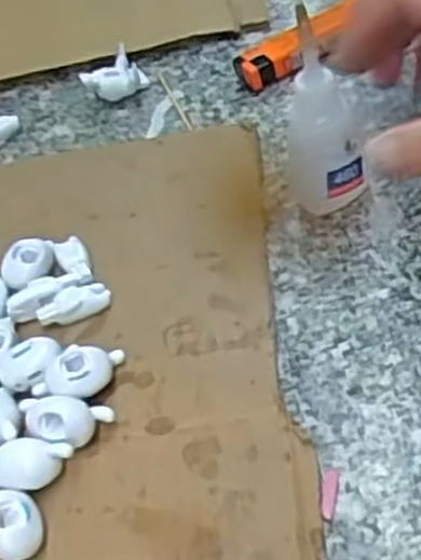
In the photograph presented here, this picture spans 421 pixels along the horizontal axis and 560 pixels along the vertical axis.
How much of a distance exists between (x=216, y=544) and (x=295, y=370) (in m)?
0.073

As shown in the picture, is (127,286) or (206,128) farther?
(206,128)

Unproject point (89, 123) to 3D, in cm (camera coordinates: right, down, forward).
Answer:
(-6.1, -7.9, 43.8)

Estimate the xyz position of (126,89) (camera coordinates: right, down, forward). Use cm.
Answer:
(-4.2, -9.8, 44.1)

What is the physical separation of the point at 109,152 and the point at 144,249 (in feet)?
0.242

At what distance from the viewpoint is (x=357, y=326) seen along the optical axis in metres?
0.318

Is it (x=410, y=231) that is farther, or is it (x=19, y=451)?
(x=410, y=231)

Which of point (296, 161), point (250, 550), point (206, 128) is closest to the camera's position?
point (250, 550)

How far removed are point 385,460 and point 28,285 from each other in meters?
0.161

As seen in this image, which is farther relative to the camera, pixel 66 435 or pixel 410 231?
pixel 410 231

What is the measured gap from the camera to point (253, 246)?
0.354m

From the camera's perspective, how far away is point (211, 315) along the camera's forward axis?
330 mm

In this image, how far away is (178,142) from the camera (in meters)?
0.405

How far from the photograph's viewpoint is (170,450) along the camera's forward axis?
0.296 meters

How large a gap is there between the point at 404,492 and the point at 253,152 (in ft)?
0.608

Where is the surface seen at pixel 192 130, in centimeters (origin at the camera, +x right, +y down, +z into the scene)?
(-0.8, -7.3, 41.3)

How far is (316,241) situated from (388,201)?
37mm

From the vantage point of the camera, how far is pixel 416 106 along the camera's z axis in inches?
15.52

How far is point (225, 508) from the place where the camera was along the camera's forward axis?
10.92 inches

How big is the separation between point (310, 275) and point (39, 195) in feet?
0.445

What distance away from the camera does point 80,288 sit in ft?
1.136

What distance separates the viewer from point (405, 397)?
0.293 m

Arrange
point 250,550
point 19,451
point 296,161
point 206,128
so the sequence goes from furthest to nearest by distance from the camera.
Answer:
point 206,128 > point 296,161 > point 19,451 > point 250,550
